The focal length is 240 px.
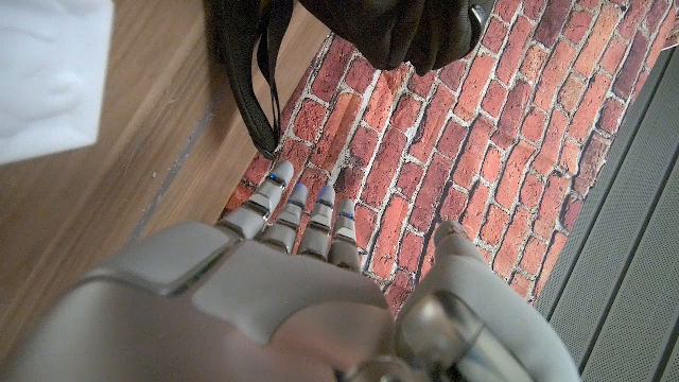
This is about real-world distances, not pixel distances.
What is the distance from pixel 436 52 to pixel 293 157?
371 millimetres

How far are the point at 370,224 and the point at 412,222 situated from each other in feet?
0.369

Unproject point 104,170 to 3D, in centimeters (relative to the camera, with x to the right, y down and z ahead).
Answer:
(-17.9, -2.0, 17.6)

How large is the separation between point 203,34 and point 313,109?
349 mm

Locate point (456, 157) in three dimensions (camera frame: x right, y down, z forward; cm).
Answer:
(29.4, -10.0, 61.2)

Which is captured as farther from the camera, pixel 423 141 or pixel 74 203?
pixel 423 141

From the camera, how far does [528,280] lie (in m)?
0.643

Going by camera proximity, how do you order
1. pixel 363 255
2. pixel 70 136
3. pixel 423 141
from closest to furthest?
pixel 70 136 → pixel 363 255 → pixel 423 141

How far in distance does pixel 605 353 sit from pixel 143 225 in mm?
1627

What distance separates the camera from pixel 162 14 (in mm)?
153

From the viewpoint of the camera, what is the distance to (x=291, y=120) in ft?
1.728

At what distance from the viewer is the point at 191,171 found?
296 millimetres

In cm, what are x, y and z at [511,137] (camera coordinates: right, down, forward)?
(45.7, -15.5, 64.0)

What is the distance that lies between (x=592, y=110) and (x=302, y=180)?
837mm

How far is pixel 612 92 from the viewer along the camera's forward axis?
26.56 inches

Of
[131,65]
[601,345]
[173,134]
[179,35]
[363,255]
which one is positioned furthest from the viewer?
[601,345]

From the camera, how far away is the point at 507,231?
635 millimetres

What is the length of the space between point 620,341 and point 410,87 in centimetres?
133.2

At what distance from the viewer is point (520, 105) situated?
0.645 metres

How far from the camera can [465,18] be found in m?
0.185

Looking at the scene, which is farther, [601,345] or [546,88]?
[601,345]

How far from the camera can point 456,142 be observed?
2.005 ft

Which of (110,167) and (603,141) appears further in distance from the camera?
(603,141)
